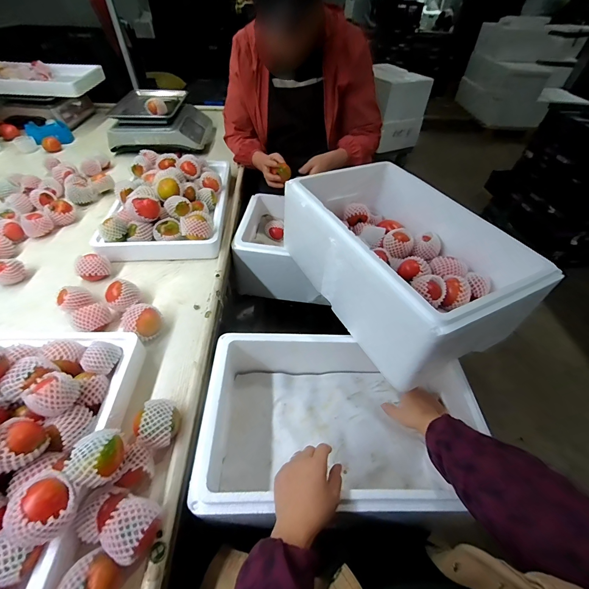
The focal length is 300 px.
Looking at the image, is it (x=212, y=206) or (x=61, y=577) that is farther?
(x=212, y=206)

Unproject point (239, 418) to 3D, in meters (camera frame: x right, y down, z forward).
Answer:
(-0.112, 0.252, 0.615)

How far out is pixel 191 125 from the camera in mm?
1250

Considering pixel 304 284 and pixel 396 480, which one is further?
pixel 304 284

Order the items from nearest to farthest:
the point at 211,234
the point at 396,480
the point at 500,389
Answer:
the point at 396,480 → the point at 211,234 → the point at 500,389

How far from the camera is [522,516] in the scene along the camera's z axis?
0.309 m

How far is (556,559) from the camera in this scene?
0.869 feet

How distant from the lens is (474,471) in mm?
373

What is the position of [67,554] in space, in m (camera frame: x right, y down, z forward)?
(-0.269, 0.308, 0.357)

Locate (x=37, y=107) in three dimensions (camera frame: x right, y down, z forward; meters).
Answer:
(-1.107, -0.805, 1.299)

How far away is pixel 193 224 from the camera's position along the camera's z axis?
28.68 inches

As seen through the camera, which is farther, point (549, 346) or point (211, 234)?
point (549, 346)

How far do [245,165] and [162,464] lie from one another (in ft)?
3.185

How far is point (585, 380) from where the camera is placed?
55.87 inches

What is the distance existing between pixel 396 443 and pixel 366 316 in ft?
0.849

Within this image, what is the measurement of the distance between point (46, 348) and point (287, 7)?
98.0 cm

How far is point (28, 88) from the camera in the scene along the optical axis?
4.057 feet

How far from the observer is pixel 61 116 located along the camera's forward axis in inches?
51.83

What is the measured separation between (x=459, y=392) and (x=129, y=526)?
0.534 metres

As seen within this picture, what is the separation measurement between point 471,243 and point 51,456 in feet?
2.572

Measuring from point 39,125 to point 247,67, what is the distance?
38.49 inches

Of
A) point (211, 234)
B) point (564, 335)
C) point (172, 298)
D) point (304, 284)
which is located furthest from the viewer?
point (564, 335)

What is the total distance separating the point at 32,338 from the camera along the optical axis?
0.546m
